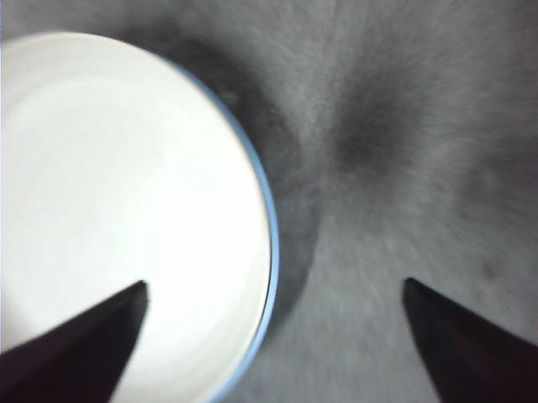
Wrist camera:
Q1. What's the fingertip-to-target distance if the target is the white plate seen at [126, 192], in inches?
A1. The gap is 4.5 inches.

